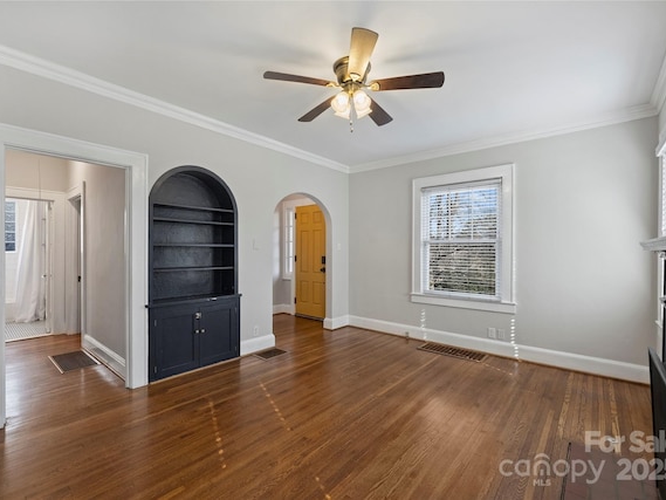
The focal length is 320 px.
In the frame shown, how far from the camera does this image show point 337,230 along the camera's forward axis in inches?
214

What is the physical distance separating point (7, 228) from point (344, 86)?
711 centimetres

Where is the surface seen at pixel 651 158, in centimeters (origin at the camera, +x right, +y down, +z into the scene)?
(315, -90, 318)

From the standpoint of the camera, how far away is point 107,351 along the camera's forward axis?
3.80 metres

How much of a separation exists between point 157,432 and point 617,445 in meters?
3.26

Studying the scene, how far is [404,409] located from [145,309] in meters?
2.60

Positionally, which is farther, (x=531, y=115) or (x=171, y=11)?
(x=531, y=115)

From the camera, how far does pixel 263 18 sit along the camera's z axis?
2.01 meters

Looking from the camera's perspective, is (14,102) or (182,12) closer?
(182,12)

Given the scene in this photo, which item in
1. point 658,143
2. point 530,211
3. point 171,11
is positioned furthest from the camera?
point 530,211

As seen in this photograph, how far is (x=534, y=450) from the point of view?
2167 millimetres

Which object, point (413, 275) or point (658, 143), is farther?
point (413, 275)

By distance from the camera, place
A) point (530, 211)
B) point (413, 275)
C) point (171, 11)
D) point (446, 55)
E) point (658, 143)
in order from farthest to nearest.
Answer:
1. point (413, 275)
2. point (530, 211)
3. point (658, 143)
4. point (446, 55)
5. point (171, 11)

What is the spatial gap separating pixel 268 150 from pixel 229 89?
4.56 ft

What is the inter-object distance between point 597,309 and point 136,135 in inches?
200

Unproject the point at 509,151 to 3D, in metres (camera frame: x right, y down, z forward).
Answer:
(2.21, -1.23, 4.01)

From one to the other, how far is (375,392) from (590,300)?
2591mm

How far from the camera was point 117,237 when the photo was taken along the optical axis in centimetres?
343

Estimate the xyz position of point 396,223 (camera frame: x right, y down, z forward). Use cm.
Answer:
(100, -43, 507)

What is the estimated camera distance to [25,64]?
2452 millimetres

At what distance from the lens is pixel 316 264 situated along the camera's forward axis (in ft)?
20.4

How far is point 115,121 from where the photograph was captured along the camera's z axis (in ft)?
9.62

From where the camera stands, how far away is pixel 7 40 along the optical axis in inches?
88.3
